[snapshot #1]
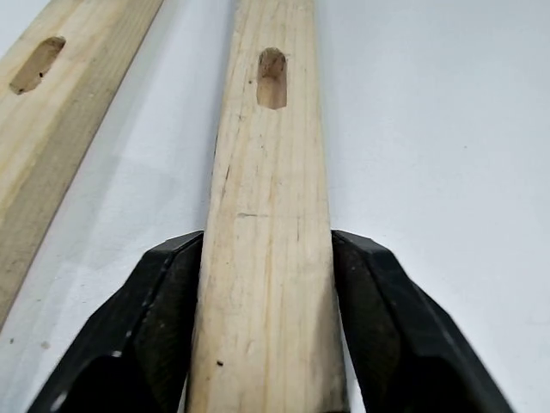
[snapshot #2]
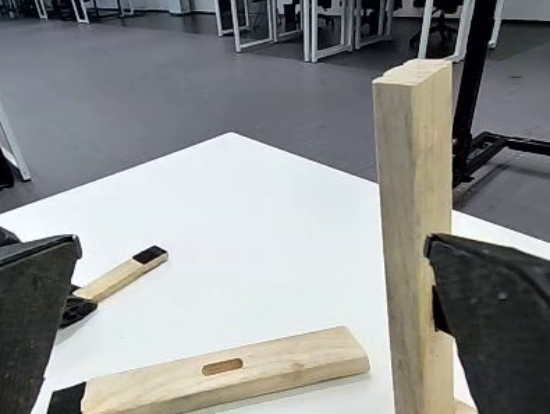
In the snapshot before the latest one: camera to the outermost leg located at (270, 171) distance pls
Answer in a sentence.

It's roughly 94 mm from the lens.

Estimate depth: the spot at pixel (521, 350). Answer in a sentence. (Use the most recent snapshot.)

It's about 66 mm away.

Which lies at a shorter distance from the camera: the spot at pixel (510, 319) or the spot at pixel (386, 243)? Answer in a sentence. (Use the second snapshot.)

The spot at pixel (510, 319) is in front.

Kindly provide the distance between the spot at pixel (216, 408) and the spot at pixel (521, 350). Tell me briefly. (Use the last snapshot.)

Close to 288 mm.

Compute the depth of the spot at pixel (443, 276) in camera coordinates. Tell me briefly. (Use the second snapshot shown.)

89 mm.

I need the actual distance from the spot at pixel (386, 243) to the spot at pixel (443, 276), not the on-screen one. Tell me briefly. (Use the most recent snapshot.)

104 mm or so.

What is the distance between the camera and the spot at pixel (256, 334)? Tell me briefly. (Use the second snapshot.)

Estimated at 371 mm.

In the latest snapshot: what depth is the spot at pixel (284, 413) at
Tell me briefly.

Maybe 305 mm.

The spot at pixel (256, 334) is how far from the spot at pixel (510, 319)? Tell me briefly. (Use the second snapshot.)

Somewhere around 321 mm.

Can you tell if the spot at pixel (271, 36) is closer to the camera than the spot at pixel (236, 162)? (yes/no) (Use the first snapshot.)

no

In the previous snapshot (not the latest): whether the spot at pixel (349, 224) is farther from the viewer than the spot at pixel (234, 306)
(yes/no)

yes

